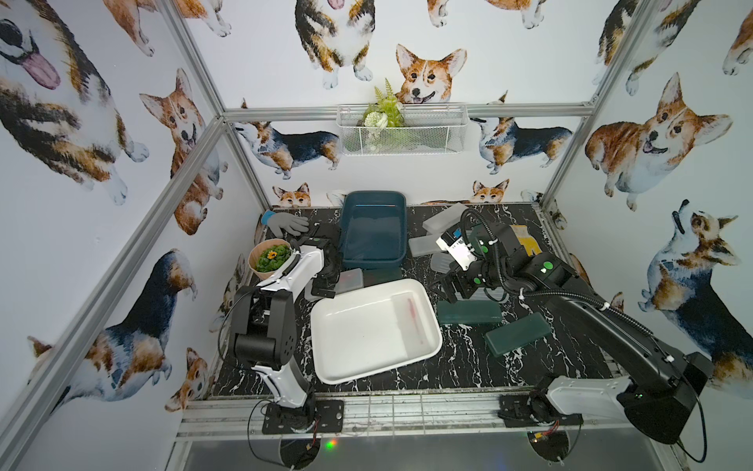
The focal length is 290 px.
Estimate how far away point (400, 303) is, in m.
0.939
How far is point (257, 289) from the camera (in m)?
0.501
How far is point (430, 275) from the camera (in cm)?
102.6
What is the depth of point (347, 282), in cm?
96.1
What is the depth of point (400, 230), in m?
1.149
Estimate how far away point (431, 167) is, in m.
1.151
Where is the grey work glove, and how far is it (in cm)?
(279, 222), 118.5 cm
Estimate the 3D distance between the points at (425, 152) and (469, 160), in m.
0.279
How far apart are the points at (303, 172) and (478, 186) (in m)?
0.714
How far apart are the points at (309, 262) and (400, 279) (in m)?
0.387
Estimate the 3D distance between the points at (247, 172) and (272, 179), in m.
0.095
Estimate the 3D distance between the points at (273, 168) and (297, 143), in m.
0.159
